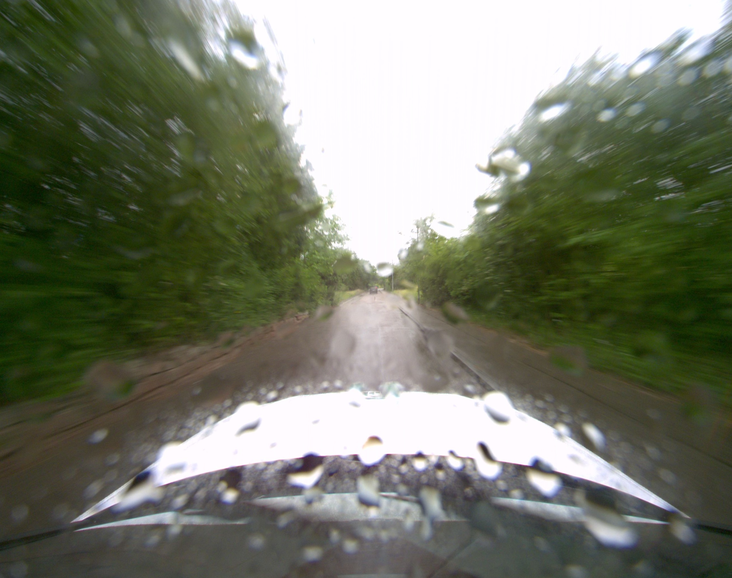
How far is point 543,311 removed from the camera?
639 cm

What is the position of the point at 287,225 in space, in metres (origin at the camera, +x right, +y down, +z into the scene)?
(-2.32, -1.68, 7.60)

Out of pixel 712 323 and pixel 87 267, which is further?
pixel 712 323

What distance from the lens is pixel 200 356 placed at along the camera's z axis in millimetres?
4996

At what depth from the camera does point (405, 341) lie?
7714mm

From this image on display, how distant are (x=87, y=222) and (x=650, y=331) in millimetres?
7422

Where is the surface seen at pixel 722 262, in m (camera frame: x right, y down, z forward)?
(3.83, -0.26, 2.98)

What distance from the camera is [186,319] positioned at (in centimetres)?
476

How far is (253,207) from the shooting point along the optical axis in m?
5.13

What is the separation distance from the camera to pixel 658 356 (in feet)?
12.4

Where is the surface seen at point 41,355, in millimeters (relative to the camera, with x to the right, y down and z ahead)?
(-3151, 641, 2614)

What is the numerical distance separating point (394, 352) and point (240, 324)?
3545mm

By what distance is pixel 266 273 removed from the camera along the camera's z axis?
340 inches

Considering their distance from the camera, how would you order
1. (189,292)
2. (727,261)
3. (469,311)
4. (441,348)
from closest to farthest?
1. (727,261)
2. (189,292)
3. (441,348)
4. (469,311)

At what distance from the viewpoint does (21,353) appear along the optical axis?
2.50m

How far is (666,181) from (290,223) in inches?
299

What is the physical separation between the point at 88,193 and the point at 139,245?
65 centimetres

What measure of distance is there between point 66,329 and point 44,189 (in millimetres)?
1358

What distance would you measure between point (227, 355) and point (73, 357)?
3.30 meters

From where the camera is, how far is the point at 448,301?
13.9 metres

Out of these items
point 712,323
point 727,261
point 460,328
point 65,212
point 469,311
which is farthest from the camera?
point 469,311

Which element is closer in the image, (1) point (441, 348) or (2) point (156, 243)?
(2) point (156, 243)

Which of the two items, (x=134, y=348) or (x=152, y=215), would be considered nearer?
(x=134, y=348)
